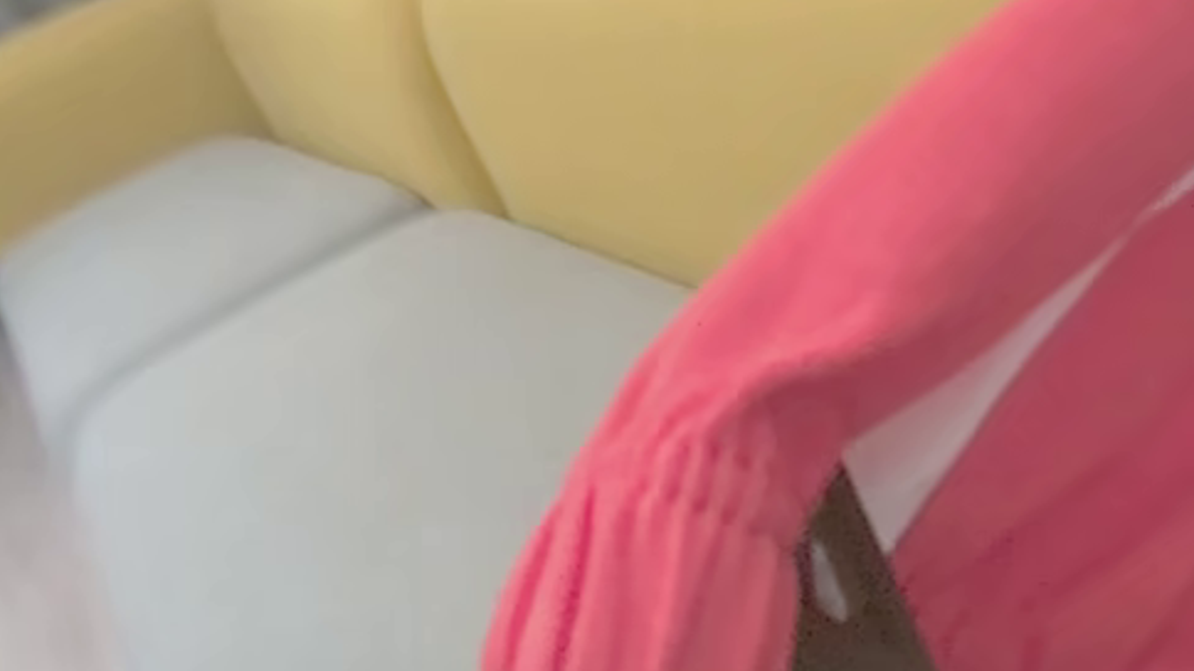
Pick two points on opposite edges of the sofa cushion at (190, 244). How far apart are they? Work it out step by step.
True size ≈ 51.9 cm
Edges: (18, 362), (313, 161)
Size in the image = √((313 - 18)² + (362 - 161)²) = 357 px
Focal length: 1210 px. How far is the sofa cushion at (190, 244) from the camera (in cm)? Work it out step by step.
Distance = focal length · true size / size in the image = 1210 · 51.9 / 357 = 175.9 cm
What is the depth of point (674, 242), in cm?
117.1
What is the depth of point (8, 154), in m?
2.388
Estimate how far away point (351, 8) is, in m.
1.608
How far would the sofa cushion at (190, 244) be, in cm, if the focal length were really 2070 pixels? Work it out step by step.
Distance = focal length · true size / size in the image = 2070 · 51.9 / 357 = 300.9 cm
